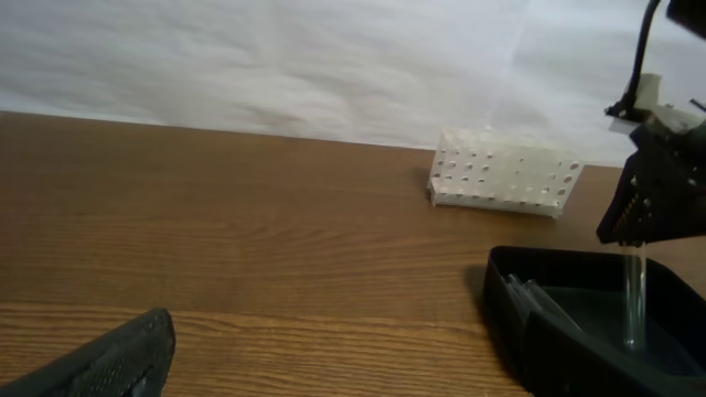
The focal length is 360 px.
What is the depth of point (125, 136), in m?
0.558
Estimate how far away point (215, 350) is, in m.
0.267
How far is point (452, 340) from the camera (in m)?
0.298
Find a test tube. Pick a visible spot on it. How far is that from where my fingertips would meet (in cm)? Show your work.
Where the fingertips would meet: pixel (346, 331), depth: about 9.7 cm
Test tube: pixel (634, 289), depth: about 31.3 cm
Ahead = object depth - fingertip depth = 31.3 - 9.7 = 21.6 cm
Right of the fingertips: about 25.5 cm
Down from the fingertips: about 4.4 cm
Total distance = sqrt(ahead^2 + right^2 + down^2) = sqrt(21.6^2 + 25.5^2 + 4.4^2) = 33.7 cm
